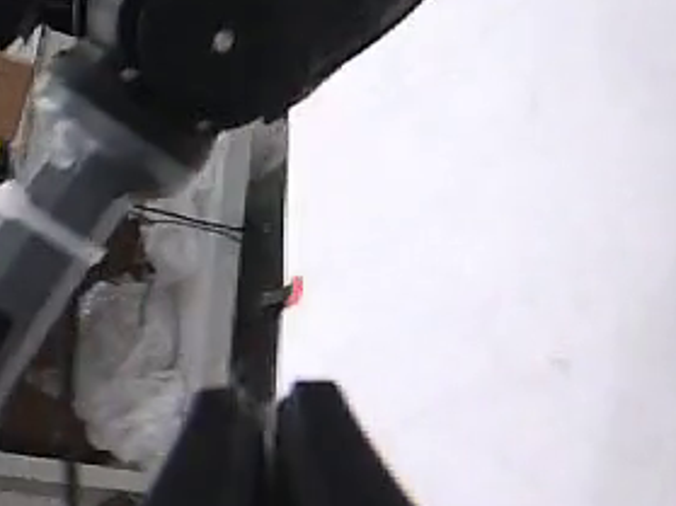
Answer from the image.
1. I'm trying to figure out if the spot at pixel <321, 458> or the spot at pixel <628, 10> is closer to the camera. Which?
The spot at pixel <321, 458>
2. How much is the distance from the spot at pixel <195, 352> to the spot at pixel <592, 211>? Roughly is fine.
205cm
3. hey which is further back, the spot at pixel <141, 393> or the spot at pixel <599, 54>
The spot at pixel <141, 393>
